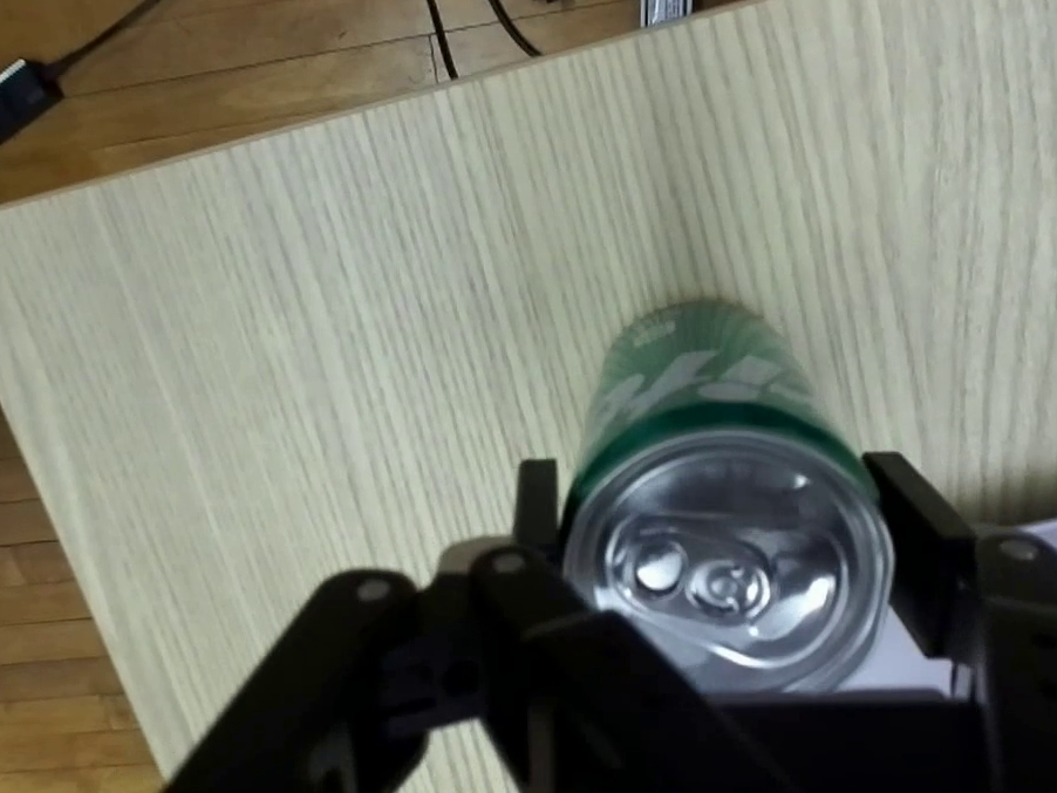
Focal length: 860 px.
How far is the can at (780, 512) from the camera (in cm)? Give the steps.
Physical size ~ 5.2 cm
Endpoints: (579, 463), (890, 540)
Size in the image = sqrt((890 - 579)**2 + (540 - 463)**2) = 320 px
Depth = focal length * physical size / size in the image = 860 * 5.2 / 320 = 14.0 cm
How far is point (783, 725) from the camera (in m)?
0.094
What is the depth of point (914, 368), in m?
0.240
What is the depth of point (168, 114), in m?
1.060
